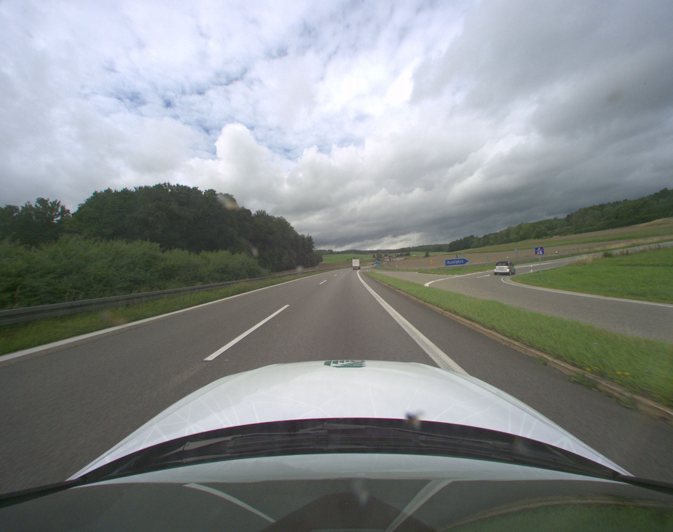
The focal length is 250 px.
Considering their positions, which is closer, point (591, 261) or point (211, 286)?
point (211, 286)

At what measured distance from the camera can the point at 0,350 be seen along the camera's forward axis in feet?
15.6

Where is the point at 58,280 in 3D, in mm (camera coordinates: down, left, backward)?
(454, 8001, -7136)

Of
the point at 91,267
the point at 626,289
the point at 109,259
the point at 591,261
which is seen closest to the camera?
the point at 91,267

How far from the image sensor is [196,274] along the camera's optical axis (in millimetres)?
14687

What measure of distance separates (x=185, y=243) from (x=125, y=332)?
8498 cm

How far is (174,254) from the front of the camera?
45.0 ft

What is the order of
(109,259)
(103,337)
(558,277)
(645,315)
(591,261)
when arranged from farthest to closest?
1. (591,261)
2. (558,277)
3. (109,259)
4. (645,315)
5. (103,337)

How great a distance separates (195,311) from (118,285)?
2.67m

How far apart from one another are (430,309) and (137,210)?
7753 cm

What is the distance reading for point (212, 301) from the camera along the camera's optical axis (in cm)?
1174

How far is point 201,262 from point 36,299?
10290 mm

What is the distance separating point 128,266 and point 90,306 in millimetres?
3758

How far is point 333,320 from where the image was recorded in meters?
7.12

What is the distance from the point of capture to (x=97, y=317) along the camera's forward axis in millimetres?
6767

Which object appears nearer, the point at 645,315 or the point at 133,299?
the point at 645,315

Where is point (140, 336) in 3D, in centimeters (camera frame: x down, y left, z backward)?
(164, 466, -585)

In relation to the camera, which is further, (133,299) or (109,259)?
(109,259)

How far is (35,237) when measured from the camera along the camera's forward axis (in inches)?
2499

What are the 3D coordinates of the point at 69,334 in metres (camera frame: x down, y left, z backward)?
(1.61, 6.36, -5.89)

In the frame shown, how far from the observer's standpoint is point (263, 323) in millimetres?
6906

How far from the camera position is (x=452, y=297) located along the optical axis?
945 centimetres

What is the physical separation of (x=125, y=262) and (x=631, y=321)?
1627 centimetres
